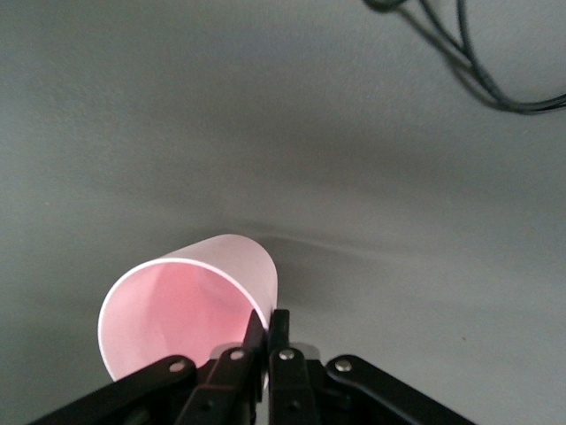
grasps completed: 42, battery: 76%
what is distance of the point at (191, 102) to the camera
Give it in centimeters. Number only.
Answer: 23.0
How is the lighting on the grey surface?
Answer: Dim and uneven
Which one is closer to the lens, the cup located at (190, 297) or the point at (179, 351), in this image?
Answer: point at (179, 351)
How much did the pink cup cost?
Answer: I can't tell the cup's price from the photo.
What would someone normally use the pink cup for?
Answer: Holding drinks
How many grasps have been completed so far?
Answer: So far, 42 grasps have been completed.
